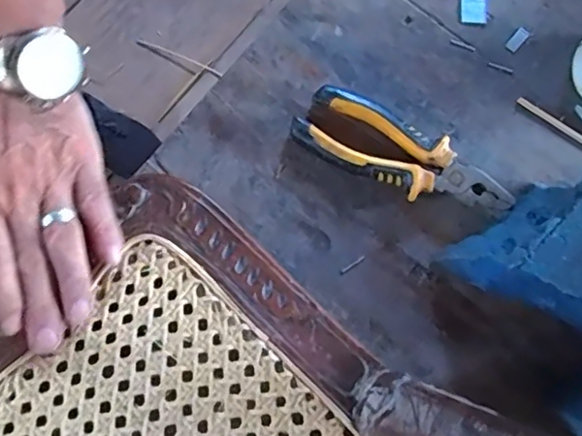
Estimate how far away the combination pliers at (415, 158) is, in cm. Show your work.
Edges: (309, 108), (510, 208)
Physical size across the view ~ 16.3 cm
Size in pixels = sqrt((510 - 309)**2 + (208 - 108)**2) = 225 px
Focal length ~ 570 px
Distance from the camera = focal length * physical size / size in pixels = 570 * 16.3 / 225 = 41.3 cm
